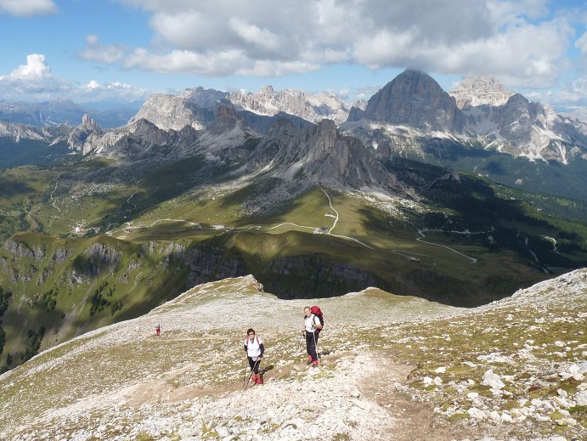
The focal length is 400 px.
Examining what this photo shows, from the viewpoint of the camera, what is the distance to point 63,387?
42.1m

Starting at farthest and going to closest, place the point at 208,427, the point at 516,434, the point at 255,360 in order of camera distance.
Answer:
the point at 255,360 > the point at 208,427 > the point at 516,434

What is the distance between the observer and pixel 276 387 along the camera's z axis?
23994mm

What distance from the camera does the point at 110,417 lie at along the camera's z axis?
84.4 ft

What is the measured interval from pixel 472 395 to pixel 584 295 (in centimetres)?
3084

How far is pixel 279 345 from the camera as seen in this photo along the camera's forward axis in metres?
37.5

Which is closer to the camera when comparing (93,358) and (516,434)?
(516,434)

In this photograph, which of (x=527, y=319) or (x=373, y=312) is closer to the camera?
(x=527, y=319)

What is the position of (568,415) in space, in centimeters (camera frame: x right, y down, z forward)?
(1060, 751, 1562)

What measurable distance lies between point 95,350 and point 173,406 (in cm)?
3456

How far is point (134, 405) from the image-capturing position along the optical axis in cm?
2744

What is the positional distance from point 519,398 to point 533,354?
19.5ft

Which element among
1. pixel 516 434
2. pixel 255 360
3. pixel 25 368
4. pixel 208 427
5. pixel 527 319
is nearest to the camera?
pixel 516 434

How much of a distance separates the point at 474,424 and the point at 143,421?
1782 centimetres

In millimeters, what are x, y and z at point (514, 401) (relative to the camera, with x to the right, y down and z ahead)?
(9503, 7812, 17435)

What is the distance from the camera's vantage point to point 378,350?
28893 millimetres

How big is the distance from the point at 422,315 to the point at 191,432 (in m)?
41.2

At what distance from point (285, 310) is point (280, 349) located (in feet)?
91.2

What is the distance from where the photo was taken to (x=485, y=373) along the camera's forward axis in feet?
66.2

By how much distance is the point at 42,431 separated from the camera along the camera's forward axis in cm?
2643

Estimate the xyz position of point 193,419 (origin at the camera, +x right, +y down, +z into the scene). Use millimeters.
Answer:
(-5540, 11013, 22316)

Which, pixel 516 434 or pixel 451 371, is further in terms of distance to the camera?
pixel 451 371

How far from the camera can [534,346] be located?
23.8 metres
